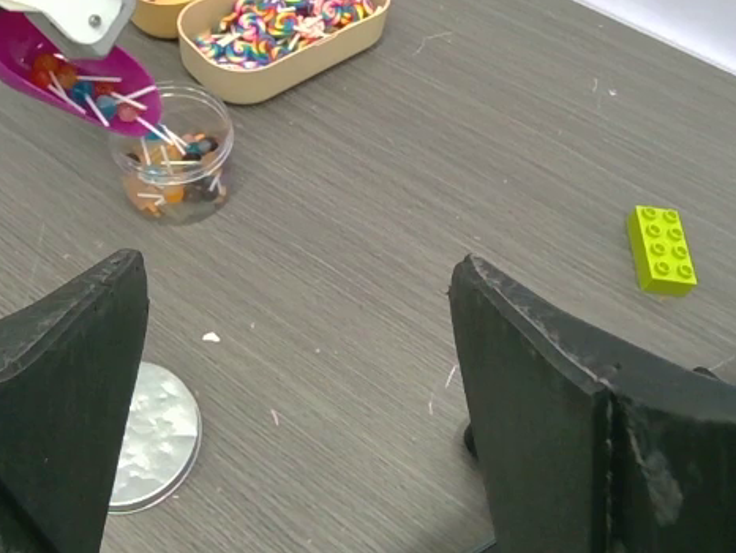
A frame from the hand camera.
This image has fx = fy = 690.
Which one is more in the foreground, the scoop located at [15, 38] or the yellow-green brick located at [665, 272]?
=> Closer: the scoop
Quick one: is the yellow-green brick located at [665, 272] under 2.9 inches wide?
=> yes
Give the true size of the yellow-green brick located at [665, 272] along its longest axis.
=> Best guess, 6.4 centimeters.
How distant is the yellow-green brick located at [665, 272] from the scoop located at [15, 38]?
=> About 44.1 centimeters, straight-line.
